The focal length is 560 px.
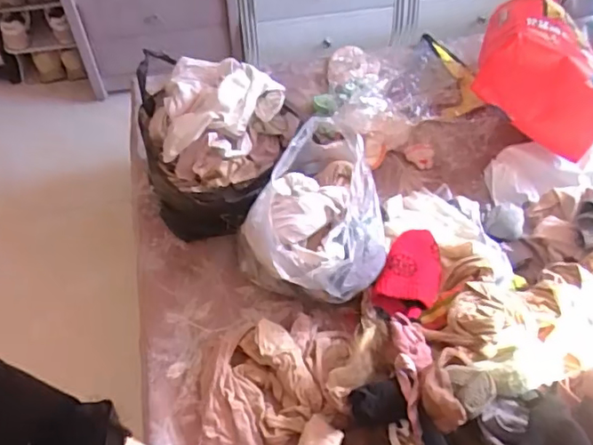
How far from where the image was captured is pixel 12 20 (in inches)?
64.41

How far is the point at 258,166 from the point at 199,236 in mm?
178

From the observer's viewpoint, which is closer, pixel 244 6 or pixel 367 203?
pixel 367 203

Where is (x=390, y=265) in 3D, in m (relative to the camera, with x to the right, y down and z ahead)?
(0.138, 0.063, 0.822)

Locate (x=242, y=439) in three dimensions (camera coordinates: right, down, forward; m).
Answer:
(-0.073, 0.292, 0.760)

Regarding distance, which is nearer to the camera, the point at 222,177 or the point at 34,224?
the point at 222,177

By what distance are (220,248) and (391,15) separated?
43.72 inches

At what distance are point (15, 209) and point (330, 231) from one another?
1.041 m

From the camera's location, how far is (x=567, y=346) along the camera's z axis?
0.735 m

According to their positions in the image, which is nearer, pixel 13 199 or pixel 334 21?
pixel 13 199

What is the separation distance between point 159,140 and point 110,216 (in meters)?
0.550

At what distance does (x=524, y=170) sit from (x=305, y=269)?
49.6 cm

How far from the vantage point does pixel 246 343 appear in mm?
814

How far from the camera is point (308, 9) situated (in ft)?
5.472

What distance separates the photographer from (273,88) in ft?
3.026

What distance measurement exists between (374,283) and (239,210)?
9.56 inches

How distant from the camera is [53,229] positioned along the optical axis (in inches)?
57.68

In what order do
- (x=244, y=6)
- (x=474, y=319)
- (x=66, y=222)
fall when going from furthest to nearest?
(x=244, y=6) → (x=66, y=222) → (x=474, y=319)

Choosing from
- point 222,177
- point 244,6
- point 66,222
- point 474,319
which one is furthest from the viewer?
point 244,6

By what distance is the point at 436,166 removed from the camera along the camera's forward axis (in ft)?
3.484

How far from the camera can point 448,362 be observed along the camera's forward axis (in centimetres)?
71.7

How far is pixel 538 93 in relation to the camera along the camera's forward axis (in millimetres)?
916

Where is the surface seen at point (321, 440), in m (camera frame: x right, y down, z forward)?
(0.031, 0.276, 0.712)
